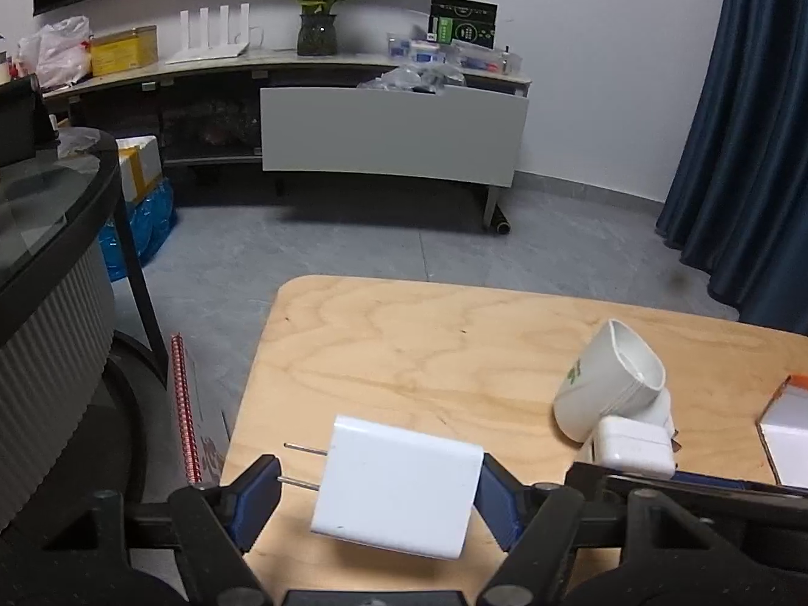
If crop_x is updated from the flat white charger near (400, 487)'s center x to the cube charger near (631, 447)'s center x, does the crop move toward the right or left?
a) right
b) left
a

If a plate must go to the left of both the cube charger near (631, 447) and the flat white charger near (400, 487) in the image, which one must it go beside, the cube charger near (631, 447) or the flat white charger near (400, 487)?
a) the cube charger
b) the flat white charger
b

